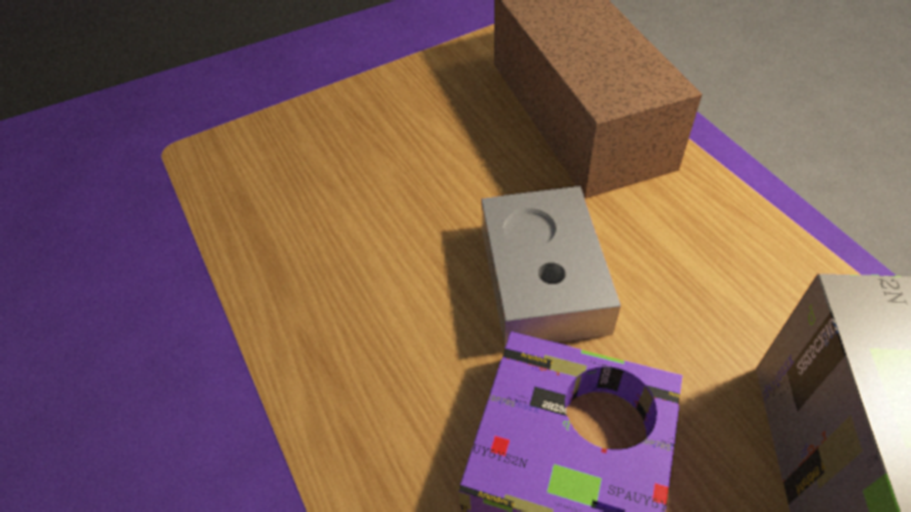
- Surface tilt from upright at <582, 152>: 0 deg
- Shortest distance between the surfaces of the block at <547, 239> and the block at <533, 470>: 7 mm
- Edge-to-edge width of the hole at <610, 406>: 51 mm
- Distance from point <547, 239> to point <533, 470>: 162 mm
